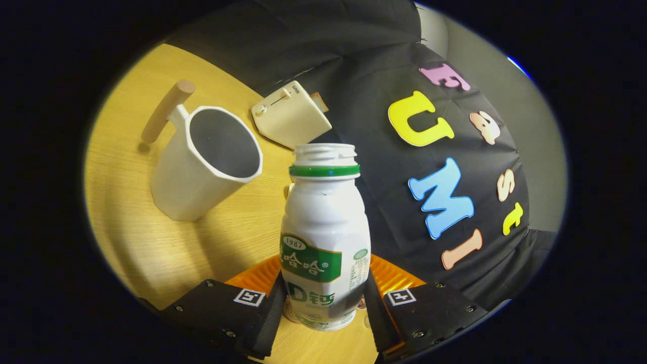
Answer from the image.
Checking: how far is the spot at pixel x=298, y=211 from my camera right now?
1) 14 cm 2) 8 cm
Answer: 2
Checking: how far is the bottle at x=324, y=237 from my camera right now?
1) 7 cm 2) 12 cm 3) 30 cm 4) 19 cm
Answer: 1
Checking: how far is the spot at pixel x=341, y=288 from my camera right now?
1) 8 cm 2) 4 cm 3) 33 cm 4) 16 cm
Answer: 1
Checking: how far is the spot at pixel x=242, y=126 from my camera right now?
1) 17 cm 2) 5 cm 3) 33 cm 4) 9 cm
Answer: 1
